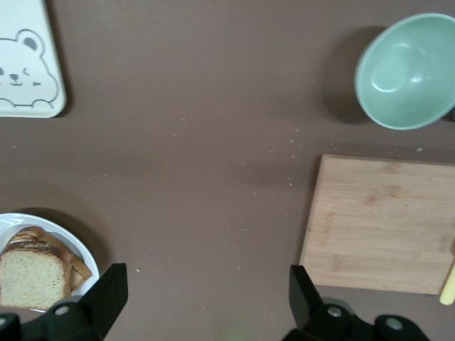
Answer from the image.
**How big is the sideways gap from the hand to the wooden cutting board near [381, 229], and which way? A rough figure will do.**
25 centimeters right.

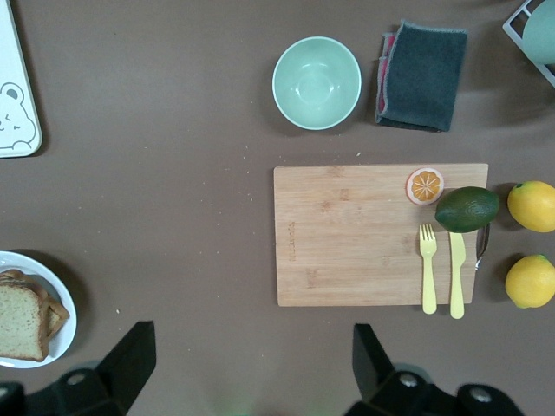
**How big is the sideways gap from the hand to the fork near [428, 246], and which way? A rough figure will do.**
25 centimeters right.

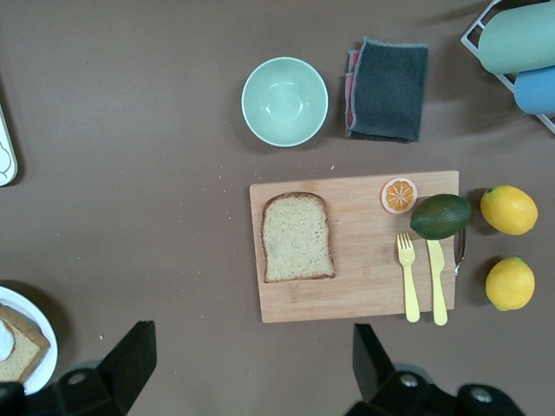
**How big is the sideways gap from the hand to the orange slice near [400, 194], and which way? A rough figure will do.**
20 centimeters right.

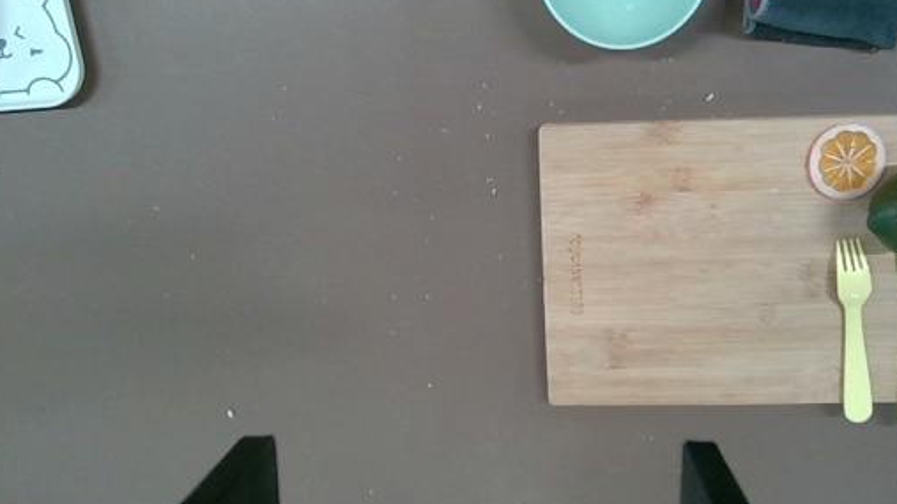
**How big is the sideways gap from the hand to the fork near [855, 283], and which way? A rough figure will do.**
27 centimeters right.

